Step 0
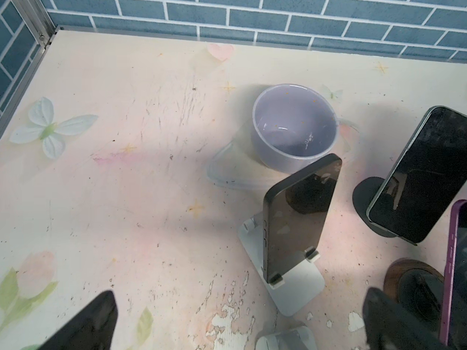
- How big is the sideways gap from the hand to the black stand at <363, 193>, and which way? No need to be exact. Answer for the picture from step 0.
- 193 millimetres right
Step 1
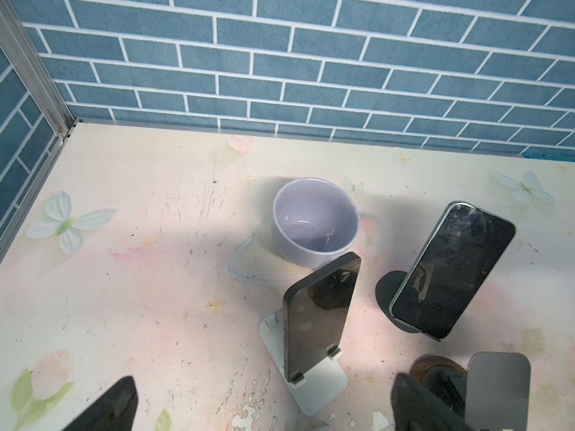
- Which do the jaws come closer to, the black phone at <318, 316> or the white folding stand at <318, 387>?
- the black phone
